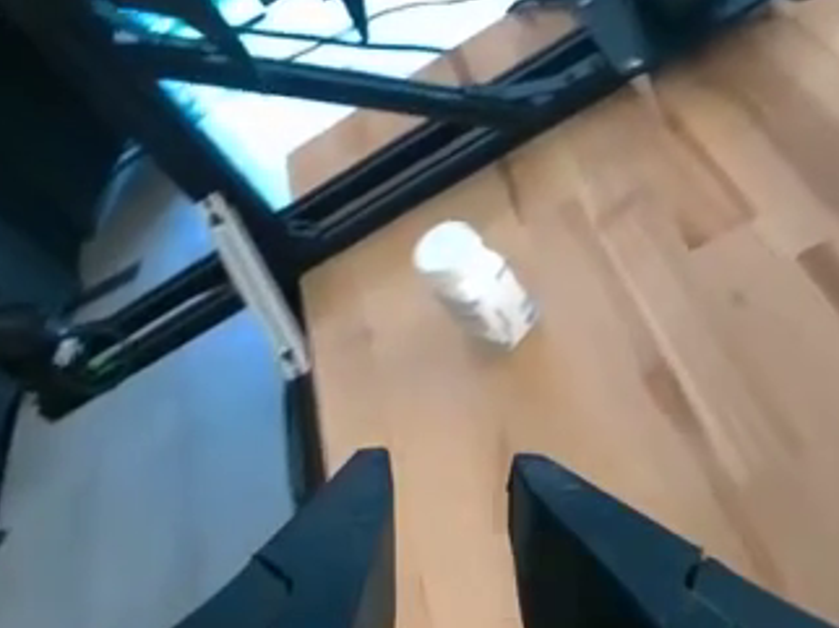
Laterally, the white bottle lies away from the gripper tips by 4.3 cm to the right.
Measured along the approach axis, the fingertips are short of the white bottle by 39.2 cm.
